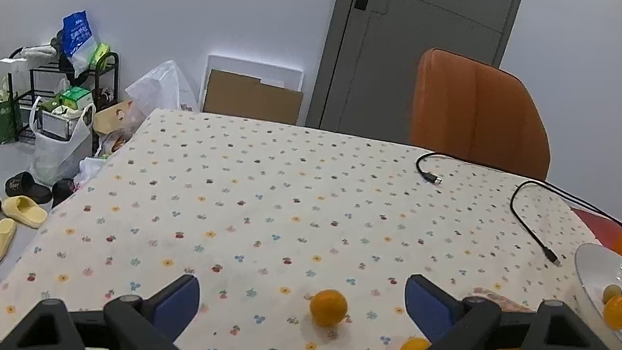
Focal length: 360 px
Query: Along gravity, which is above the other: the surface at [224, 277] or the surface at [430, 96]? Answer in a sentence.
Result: It's the surface at [430, 96].
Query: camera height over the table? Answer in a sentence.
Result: The camera is at 196 mm.
